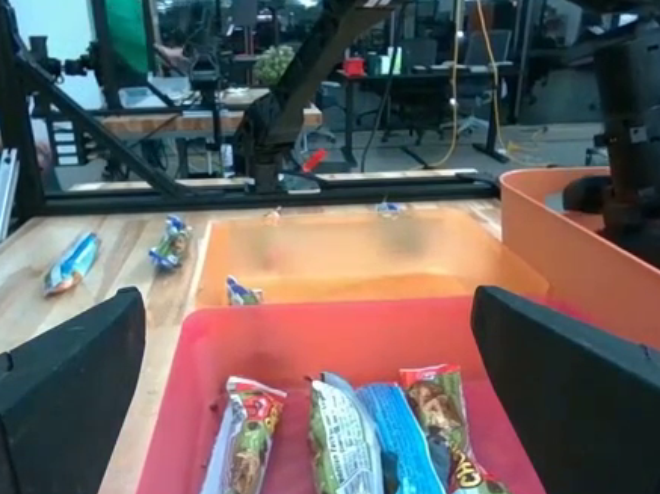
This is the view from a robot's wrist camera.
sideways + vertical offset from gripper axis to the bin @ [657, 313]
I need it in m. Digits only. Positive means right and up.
[0.184, -0.071]

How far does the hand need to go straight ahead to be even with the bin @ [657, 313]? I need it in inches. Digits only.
4.9

